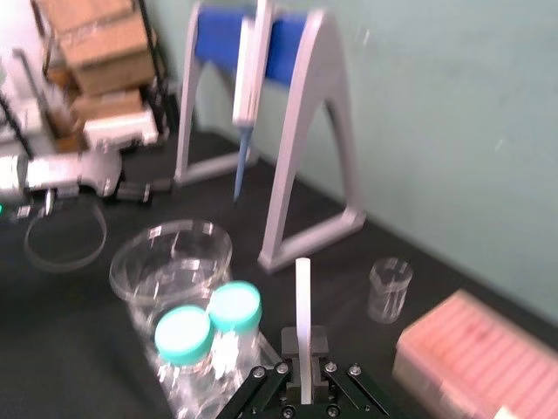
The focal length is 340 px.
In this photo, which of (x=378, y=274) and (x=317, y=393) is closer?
(x=317, y=393)

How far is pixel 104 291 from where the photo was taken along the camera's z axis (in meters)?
0.402

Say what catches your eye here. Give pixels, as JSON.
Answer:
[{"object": "rod", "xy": [302, 288]}]

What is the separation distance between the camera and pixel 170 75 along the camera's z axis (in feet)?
5.571

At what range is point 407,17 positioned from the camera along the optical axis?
24.15 inches

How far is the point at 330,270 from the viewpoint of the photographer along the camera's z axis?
1.370 ft

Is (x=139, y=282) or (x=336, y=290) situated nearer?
(x=139, y=282)

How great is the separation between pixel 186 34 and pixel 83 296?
130.0 centimetres

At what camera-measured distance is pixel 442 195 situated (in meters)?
0.691

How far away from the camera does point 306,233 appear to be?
1.490ft

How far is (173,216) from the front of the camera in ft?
1.729

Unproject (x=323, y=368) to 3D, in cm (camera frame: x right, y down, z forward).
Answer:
(1.8, 6.7, 14.8)

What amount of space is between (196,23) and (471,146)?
498 mm

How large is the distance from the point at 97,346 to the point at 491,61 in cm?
66.1

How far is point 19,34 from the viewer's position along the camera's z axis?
1979mm

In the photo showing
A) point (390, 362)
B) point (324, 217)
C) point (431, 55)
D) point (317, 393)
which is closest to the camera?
point (317, 393)

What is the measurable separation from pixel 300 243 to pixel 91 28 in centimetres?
154.7

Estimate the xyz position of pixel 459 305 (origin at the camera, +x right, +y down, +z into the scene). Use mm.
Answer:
(156, 79, 299)
